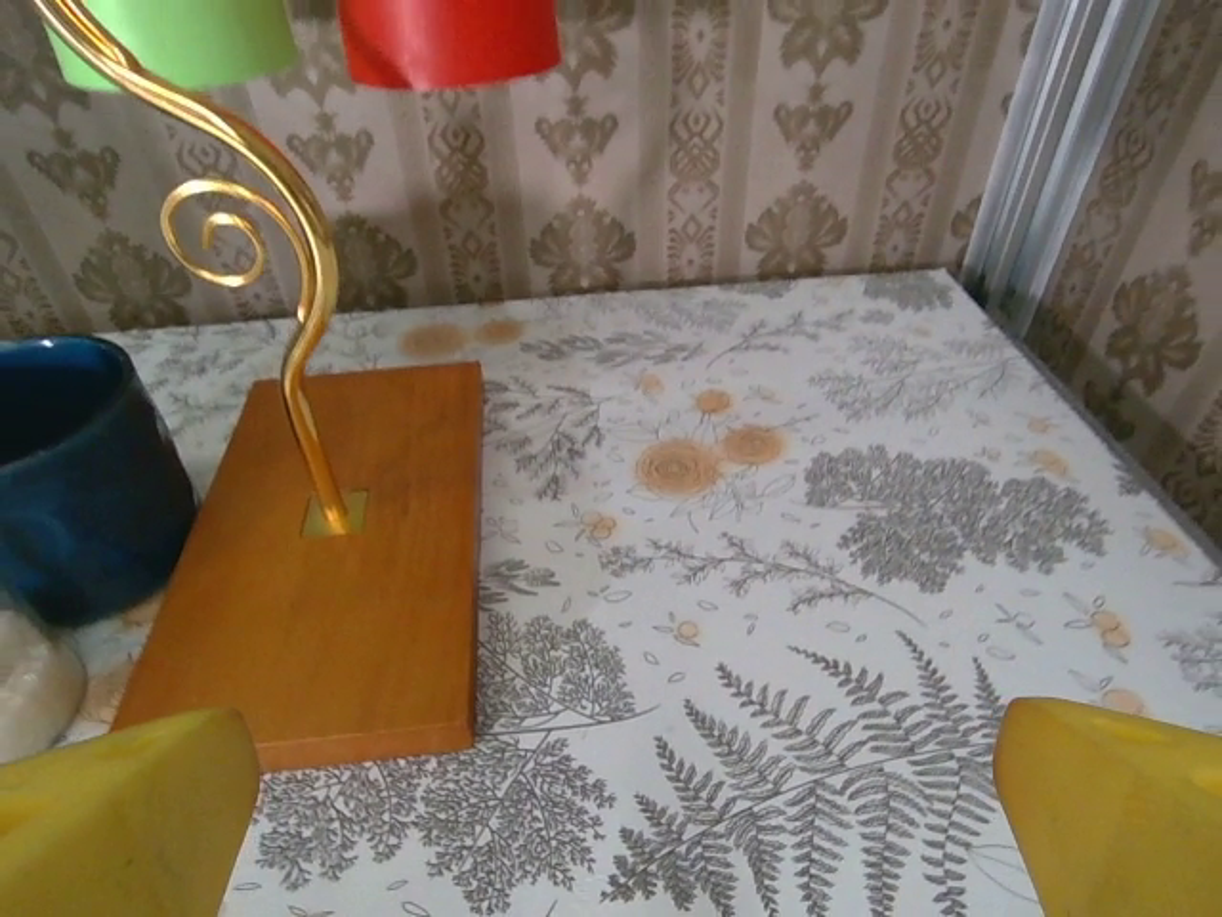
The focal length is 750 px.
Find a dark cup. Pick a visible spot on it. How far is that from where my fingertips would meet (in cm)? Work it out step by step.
Where the fingertips would meet: at (626, 742), depth ~ 9.3 cm
Dark cup: at (96, 486), depth ~ 27.0 cm
Ahead = object depth - fingertip depth = 27.0 - 9.3 = 17.7 cm
Right of the fingertips ~ -19.2 cm
Down from the fingertips ~ -2.5 cm
Distance = sqrt(ahead**2 + right**2 + down**2) = sqrt(17.7**2 + (-19.2)**2 + (-2.5)**2) = 26.2 cm
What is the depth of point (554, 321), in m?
0.461
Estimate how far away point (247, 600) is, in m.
0.285
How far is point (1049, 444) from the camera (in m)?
0.370
